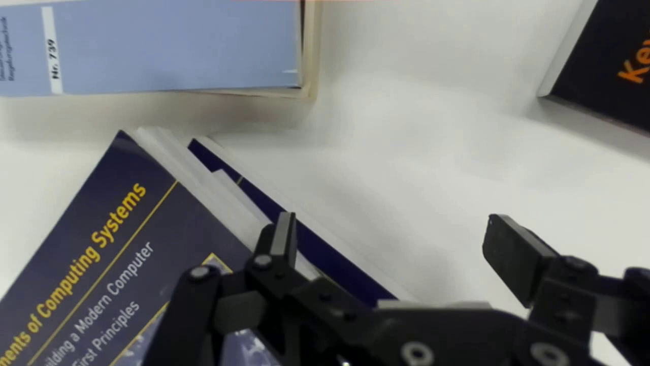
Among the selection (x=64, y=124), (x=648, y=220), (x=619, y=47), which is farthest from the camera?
(x=64, y=124)

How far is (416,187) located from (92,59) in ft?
0.598

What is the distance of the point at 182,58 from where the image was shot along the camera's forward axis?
17.0 cm

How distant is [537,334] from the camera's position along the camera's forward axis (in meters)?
0.075

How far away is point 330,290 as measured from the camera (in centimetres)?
9.4

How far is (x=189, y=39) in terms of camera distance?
16.8 cm

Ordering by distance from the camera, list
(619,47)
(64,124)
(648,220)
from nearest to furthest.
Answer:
(619,47), (648,220), (64,124)

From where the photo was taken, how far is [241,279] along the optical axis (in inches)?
4.42

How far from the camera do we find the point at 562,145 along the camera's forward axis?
0.178 meters

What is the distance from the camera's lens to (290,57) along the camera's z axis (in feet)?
0.532

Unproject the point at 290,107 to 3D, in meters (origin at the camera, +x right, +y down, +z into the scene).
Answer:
(-0.016, -0.043, 0.197)

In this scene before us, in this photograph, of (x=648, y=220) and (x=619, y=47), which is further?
(x=648, y=220)

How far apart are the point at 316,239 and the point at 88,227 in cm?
11.3

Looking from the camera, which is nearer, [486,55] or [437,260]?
[486,55]

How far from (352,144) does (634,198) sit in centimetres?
14.5

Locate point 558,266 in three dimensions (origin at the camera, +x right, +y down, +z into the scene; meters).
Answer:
(0.076, 0.027, 0.110)

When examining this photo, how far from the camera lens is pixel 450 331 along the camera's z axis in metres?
0.081

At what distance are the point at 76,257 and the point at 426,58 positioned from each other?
206 mm

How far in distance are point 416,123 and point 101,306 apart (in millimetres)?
189

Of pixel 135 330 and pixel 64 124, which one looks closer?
pixel 135 330

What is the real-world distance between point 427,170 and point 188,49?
0.451 ft

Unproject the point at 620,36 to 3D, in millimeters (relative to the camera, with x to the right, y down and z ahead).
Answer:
(134, -65, 155)

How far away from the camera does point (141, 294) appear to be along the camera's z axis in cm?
17.2
